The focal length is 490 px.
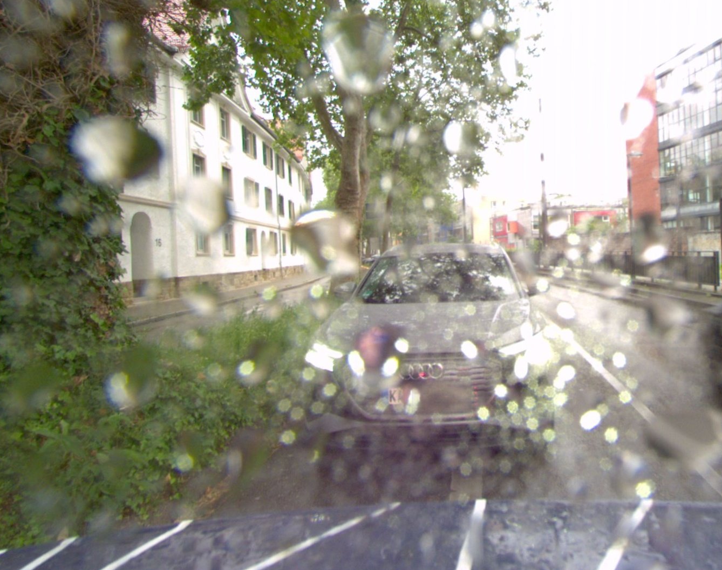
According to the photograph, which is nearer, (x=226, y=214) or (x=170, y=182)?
(x=170, y=182)

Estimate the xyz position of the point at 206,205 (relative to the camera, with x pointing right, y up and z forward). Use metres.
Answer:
(-6.72, 3.72, 24.91)

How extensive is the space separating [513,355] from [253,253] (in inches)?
1145

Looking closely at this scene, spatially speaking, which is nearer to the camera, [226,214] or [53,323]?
[53,323]

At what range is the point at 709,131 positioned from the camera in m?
32.9

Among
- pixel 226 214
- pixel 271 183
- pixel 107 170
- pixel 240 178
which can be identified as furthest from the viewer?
pixel 271 183

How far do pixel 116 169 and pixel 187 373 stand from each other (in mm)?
3014

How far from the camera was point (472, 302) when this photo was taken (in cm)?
518

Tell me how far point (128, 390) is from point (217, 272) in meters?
22.7

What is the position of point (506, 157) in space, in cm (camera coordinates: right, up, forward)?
(567, 494, 1814)

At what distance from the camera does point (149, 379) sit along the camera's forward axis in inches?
165

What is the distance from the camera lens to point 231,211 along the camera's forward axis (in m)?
27.9

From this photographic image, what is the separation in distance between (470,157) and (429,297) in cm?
1361

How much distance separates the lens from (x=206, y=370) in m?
6.75

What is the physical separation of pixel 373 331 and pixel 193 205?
2131cm

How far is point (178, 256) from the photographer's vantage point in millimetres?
22539

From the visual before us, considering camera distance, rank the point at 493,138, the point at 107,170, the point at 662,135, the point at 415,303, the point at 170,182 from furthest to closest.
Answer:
the point at 662,135 → the point at 170,182 → the point at 493,138 → the point at 415,303 → the point at 107,170

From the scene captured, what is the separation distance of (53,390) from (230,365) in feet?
9.11

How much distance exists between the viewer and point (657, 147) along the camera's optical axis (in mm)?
40020

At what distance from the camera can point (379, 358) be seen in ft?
11.2

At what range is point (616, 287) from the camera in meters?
15.4

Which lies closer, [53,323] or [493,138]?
[53,323]

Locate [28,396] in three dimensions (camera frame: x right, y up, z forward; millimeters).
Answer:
(-1844, -632, 3469)
